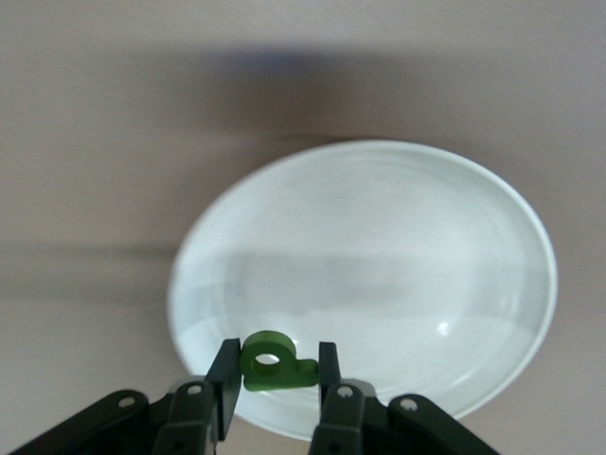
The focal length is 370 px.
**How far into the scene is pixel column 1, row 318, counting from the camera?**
22.4 cm

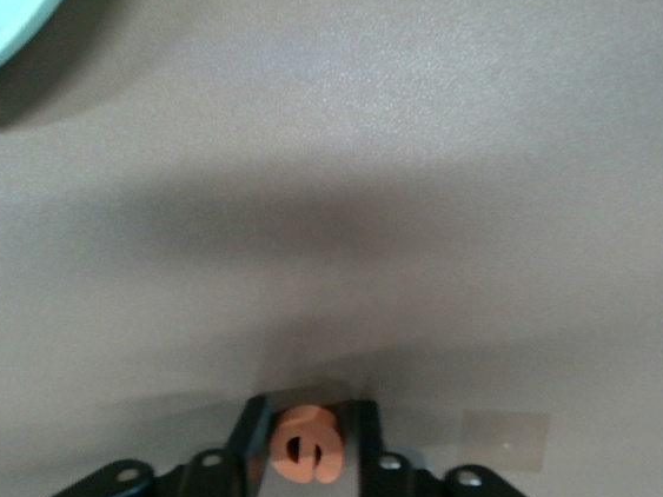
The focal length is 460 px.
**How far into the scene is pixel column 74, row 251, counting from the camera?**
14.9 cm

